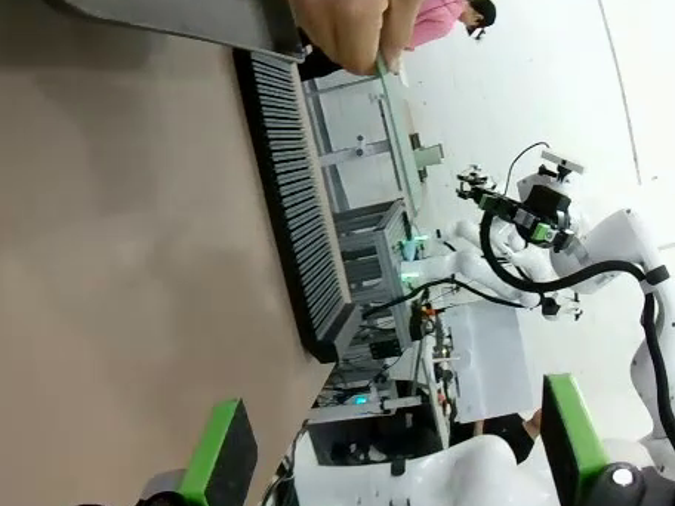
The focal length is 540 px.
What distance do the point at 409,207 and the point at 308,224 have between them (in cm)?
171.4

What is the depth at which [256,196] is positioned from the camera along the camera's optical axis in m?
0.68

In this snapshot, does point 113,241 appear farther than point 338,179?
No

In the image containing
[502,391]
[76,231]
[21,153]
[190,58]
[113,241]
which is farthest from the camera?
[502,391]

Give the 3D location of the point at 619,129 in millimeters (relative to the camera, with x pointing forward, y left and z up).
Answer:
(4054, -2399, 1051)

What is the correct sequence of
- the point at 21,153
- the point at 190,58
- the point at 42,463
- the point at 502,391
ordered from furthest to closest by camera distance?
the point at 502,391, the point at 190,58, the point at 21,153, the point at 42,463

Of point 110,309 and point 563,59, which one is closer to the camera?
point 110,309

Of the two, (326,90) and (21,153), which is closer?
(21,153)

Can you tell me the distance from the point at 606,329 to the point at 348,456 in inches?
107.17

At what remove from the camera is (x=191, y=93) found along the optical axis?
55.2 cm

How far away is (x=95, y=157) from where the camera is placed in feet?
1.25

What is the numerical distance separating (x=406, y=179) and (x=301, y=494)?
1.75 meters

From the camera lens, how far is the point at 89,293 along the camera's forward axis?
0.35 metres

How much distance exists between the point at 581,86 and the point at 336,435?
132.11 inches

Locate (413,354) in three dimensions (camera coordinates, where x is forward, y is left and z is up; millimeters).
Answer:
(2830, -409, -545)

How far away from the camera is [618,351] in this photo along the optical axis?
449.2 cm

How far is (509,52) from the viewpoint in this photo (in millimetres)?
4078

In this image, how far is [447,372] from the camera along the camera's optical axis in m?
2.81

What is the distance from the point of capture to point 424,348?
2802mm

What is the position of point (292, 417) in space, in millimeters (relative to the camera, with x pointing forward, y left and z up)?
(661, 58, -210)

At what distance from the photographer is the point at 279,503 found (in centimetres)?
80.8

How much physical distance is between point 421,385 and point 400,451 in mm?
647

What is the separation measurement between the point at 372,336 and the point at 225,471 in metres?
2.69
